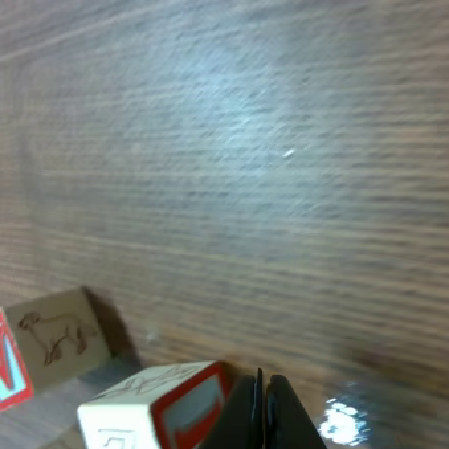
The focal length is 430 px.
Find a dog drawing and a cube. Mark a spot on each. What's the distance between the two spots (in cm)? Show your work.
Dog drawing: at (60, 329), depth ≈ 14.1 cm
Cube: at (36, 342), depth ≈ 13.4 cm
Difference in the image plane ≈ 0.5 cm
Depth difference = 14.1 − 13.4 = 0.7 cm
Total distance = √(difference in the image plane² + depth difference²) = √(0.5² + 0.7²) = 0.9 cm
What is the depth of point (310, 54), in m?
0.10
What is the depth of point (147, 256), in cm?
13.6
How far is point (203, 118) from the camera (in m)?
0.12
